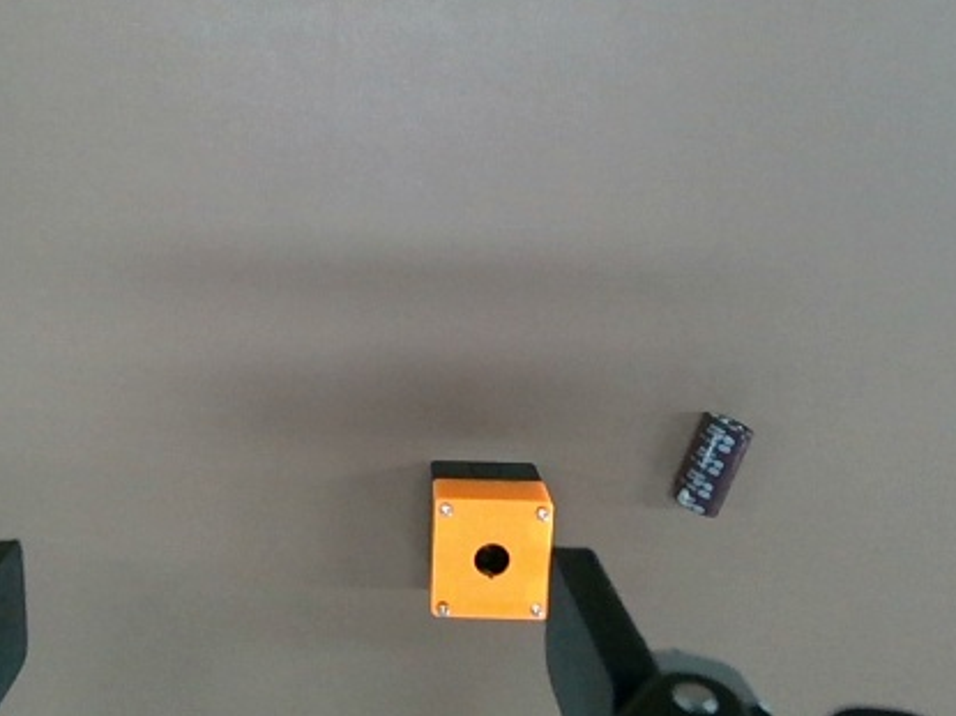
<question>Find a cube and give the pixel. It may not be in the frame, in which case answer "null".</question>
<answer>column 491, row 546</answer>
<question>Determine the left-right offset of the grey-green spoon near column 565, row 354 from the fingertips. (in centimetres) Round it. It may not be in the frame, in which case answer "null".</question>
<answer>null</answer>
